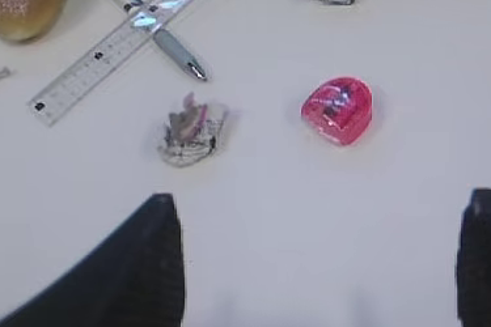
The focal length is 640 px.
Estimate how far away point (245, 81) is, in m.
0.421
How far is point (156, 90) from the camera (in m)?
0.422
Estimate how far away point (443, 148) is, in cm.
37.6
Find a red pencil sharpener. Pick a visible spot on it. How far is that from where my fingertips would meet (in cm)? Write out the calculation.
Where the fingertips would meet: pixel (315, 209), depth: about 12.1 cm
Red pencil sharpener: pixel (338, 109), depth: about 38.0 cm
Forward = object depth - fingertip depth = 38.0 - 12.1 = 25.9 cm
Right of the fingertips: about 1.1 cm
Down from the fingertips: about -0.5 cm
Distance = sqrt(forward^2 + right^2 + down^2) = sqrt(25.9^2 + 1.1^2 + (-0.5)^2) = 25.9 cm
